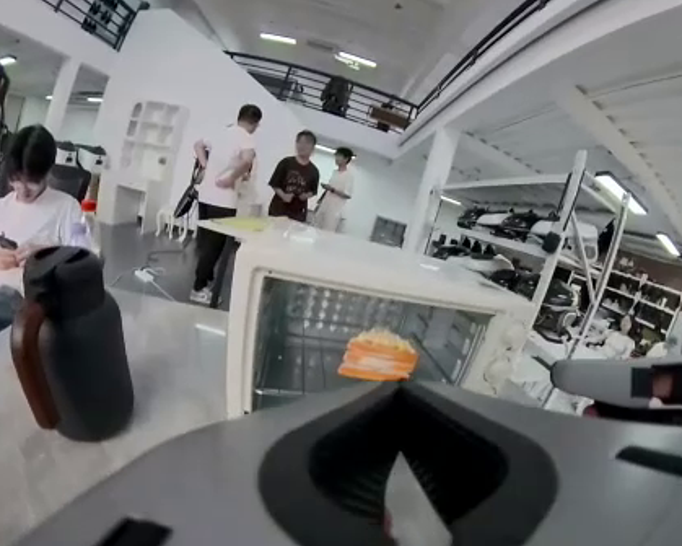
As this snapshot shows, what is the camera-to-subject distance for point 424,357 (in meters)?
0.475

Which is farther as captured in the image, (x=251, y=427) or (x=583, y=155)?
(x=583, y=155)

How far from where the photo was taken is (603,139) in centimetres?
126.1

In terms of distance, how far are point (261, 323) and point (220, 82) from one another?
3.893 metres

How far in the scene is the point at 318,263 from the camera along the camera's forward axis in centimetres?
24.7

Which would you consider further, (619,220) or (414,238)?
(414,238)

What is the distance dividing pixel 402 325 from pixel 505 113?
2645 millimetres

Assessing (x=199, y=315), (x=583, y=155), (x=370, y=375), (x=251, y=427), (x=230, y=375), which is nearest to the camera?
(x=251, y=427)

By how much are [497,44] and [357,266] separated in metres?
2.567

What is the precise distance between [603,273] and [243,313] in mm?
1852

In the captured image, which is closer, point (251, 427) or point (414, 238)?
point (251, 427)

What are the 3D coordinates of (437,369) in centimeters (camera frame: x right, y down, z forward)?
(17.5, 18.6, 42.3)

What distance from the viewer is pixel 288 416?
0.256 feet

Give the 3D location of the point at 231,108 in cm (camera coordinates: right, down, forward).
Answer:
(-155.8, -215.8, 287.1)

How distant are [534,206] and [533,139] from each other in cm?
138.6

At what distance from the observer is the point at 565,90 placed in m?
1.041

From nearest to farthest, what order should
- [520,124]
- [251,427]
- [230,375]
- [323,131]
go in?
[251,427] → [230,375] → [520,124] → [323,131]

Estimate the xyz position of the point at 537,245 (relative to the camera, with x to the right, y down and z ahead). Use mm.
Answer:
(1042, -141, 1031)

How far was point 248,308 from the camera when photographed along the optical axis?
25.0cm

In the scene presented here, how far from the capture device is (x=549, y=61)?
2.800 ft

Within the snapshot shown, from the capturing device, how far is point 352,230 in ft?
17.724

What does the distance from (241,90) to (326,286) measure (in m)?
3.846

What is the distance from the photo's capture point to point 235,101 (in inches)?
112.59
